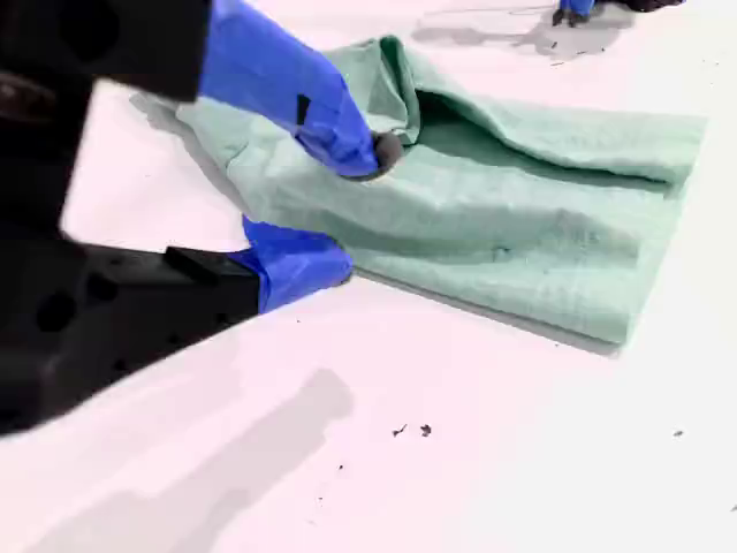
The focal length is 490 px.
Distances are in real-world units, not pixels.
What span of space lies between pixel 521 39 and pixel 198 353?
0.40 m

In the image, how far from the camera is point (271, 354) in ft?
0.53

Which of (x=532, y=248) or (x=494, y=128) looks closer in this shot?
(x=532, y=248)

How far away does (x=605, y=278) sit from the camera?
0.553 feet

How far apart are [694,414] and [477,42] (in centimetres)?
38.3

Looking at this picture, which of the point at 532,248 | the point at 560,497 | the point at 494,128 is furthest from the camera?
the point at 494,128

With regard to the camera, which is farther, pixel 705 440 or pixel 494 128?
pixel 494 128

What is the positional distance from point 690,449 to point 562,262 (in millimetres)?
72

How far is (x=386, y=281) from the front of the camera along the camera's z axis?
18.7 cm

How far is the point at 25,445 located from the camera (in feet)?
0.45

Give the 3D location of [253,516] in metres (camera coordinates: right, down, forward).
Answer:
(-0.034, 0.066, 0.121)

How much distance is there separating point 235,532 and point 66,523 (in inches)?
1.61

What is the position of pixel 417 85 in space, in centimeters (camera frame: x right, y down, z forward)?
(1.3, -10.8, 27.0)

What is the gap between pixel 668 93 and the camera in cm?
31.8

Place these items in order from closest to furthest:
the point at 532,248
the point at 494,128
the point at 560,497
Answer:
the point at 560,497, the point at 532,248, the point at 494,128

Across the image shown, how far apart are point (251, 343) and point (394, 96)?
0.573 ft

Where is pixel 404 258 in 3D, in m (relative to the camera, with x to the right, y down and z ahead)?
(0.004, -0.003, 0.186)

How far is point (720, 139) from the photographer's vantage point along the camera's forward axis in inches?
10.48

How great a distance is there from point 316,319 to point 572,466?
92 millimetres

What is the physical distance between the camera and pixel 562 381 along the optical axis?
0.490ft

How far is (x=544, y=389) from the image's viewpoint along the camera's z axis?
0.483 feet

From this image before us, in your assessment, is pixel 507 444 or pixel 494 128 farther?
pixel 494 128

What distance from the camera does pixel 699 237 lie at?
7.98 inches
